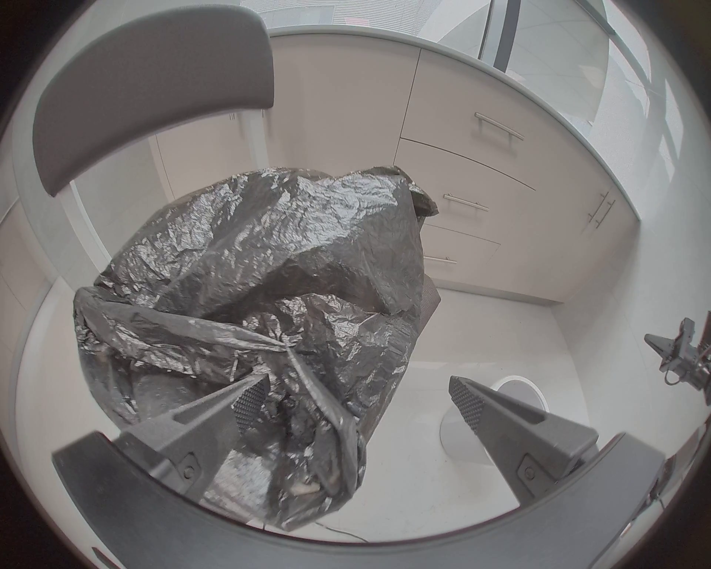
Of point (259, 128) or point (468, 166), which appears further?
point (468, 166)

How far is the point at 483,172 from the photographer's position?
1.347 feet

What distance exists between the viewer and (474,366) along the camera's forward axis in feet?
2.046

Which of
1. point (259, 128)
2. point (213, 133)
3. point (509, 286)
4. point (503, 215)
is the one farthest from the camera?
point (509, 286)

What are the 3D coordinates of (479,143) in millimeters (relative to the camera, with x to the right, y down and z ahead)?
(311, -353, 355)

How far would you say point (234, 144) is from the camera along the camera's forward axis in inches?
15.32

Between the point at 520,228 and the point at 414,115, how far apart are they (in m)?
0.507

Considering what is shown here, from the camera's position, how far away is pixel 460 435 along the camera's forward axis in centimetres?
46.1

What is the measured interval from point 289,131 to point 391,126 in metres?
0.248

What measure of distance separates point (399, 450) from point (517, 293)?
2.834 feet

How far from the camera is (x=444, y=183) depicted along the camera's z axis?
0.455 meters

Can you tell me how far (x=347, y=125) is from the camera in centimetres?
36.7

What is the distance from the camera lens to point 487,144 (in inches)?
13.88

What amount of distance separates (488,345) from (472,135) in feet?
2.493

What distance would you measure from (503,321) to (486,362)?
280 millimetres

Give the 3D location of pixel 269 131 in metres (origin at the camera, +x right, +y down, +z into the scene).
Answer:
(-0.213, -0.385, 0.376)

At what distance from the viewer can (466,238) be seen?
57.8 centimetres

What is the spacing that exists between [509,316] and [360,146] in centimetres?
100.5

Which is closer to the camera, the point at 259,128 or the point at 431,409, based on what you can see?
the point at 259,128

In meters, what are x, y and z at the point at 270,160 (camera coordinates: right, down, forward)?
(-0.226, -0.336, 0.435)

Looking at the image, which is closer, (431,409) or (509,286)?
(431,409)

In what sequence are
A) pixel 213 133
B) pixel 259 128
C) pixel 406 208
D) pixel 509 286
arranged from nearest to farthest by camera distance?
pixel 406 208, pixel 259 128, pixel 213 133, pixel 509 286

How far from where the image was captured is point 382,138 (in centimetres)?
38.6
